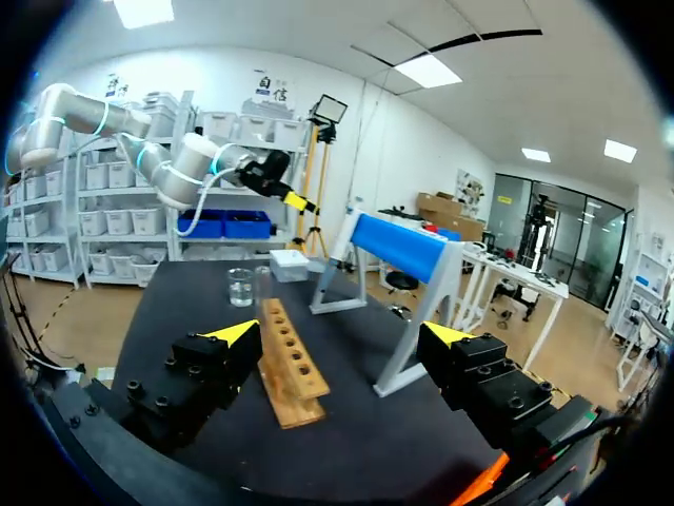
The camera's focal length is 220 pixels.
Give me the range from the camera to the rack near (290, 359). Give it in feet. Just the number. 0.9
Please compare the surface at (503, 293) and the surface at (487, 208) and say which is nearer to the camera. surface at (503, 293)
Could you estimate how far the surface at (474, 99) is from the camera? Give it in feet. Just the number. 6.9
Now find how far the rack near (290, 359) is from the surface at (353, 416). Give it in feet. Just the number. 0.5
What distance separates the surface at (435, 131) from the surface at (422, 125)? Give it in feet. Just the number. 1.1
